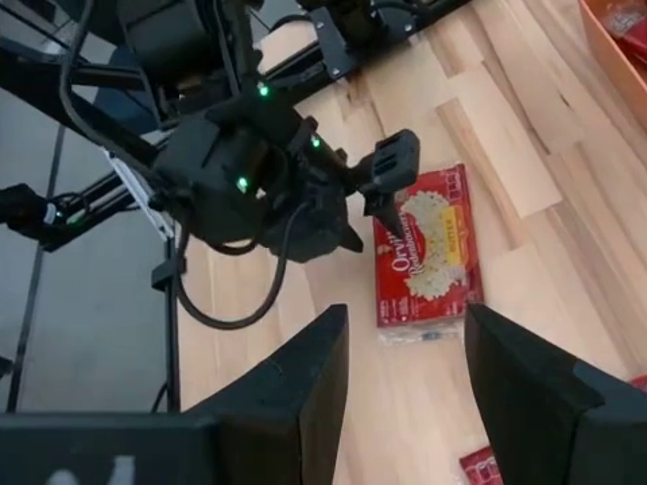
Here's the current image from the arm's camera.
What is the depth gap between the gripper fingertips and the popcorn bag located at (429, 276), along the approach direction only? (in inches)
10.9 inches.

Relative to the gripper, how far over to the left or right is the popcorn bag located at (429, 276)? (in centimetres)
Right by 4.4 centimetres.

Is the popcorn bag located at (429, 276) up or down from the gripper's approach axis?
Down.

